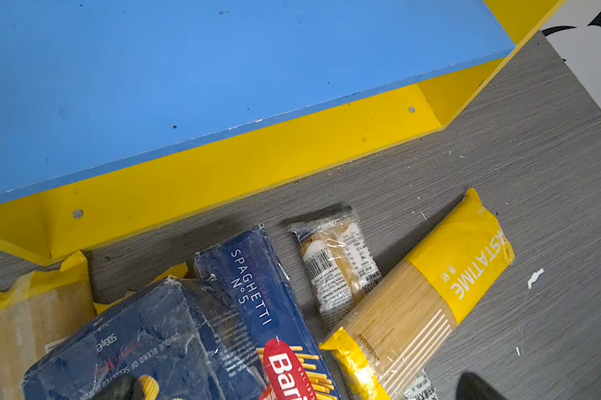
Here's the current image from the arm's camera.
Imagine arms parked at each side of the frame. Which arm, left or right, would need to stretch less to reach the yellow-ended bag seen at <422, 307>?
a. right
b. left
a.
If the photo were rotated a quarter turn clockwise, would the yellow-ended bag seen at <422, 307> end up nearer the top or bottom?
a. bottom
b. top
a.
